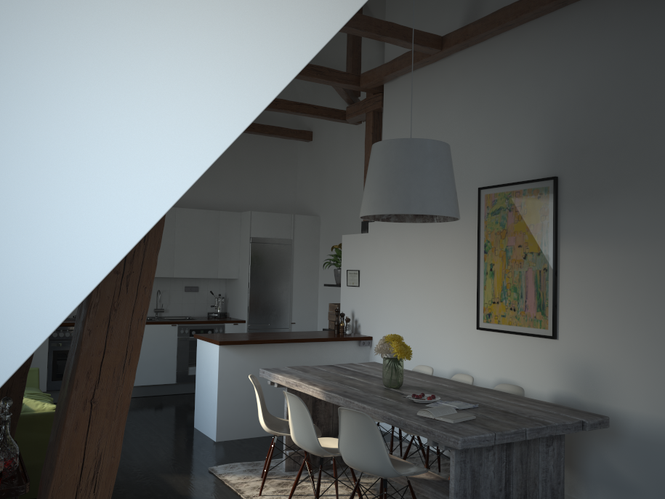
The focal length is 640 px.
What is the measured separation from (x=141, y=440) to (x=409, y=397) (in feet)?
9.97

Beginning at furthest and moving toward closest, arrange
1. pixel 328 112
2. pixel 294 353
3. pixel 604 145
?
1. pixel 328 112
2. pixel 294 353
3. pixel 604 145

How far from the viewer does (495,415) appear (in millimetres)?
3620

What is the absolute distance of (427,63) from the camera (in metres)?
5.86

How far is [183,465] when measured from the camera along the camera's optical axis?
515 cm

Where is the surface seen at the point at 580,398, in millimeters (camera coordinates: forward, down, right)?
(4469, 1035, 1717)

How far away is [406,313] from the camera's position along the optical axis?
20.4 ft

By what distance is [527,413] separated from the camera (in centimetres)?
371

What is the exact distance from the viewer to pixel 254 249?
8539 mm

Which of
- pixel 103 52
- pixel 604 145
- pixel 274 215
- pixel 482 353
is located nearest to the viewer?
pixel 103 52

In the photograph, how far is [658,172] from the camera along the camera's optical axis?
4.04 m

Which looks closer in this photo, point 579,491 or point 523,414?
point 523,414

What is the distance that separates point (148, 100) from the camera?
3.79ft

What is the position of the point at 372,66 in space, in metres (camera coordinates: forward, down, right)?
(8.10, -2.30, 0.50)

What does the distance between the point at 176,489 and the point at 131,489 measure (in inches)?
12.1

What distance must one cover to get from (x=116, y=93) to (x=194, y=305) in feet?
26.3

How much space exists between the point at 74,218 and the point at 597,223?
4013mm

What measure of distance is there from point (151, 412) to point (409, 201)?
14.1ft

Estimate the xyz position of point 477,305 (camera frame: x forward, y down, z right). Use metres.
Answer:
(5.34, 0.47, 1.20)

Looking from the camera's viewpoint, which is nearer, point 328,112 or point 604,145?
point 604,145

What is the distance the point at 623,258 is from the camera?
13.9 feet

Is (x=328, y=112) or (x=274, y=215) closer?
(x=328, y=112)

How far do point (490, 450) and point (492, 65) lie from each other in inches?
128
